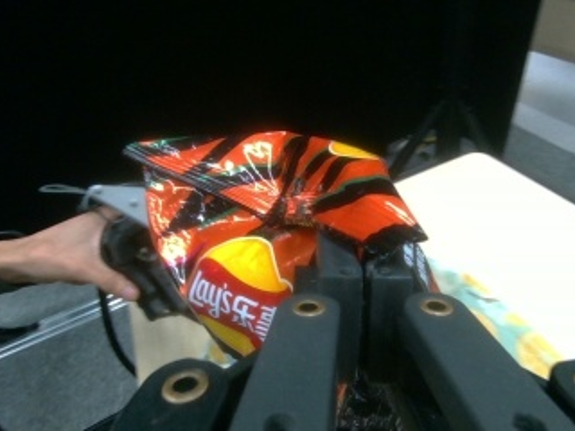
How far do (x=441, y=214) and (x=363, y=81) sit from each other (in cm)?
85.2

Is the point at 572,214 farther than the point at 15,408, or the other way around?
the point at 15,408

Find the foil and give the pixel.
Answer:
(274,193)

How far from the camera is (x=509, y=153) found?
1.648 meters

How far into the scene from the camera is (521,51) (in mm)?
1196

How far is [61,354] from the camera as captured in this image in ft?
4.237

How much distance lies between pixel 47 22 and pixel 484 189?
94.9 centimetres

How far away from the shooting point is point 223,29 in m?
1.023

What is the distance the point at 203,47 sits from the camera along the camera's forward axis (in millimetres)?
1028

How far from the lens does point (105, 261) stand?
359 mm

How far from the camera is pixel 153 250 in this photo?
369mm

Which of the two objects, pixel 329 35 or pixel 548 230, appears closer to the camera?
pixel 548 230

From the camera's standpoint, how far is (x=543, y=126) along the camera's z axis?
5.767 feet

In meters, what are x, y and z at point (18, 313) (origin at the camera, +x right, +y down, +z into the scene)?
(-0.962, 0.352, 1.458)

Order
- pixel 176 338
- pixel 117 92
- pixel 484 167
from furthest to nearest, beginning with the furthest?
pixel 117 92, pixel 484 167, pixel 176 338

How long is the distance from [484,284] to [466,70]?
3.838 feet

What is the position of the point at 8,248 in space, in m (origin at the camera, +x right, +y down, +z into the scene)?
(-0.255, 0.031, 0.372)

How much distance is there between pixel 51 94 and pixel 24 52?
98 mm
